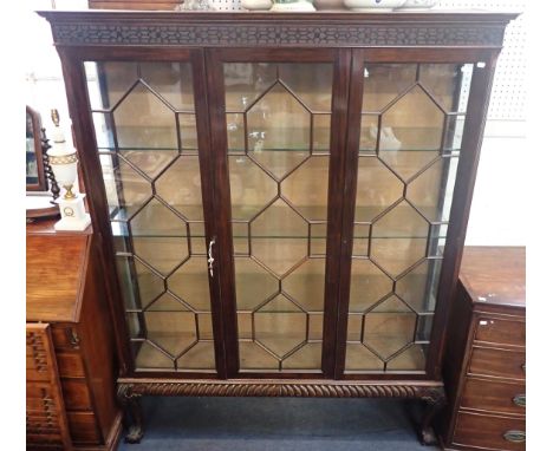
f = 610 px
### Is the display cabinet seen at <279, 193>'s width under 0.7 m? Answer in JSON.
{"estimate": false}

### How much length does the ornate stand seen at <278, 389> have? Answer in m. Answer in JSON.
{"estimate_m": 1.17}

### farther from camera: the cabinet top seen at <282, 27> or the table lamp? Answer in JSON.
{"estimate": "table lamp"}

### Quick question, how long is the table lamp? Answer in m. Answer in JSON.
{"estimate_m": 0.40}

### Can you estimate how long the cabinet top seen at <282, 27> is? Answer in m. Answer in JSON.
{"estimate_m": 1.32}

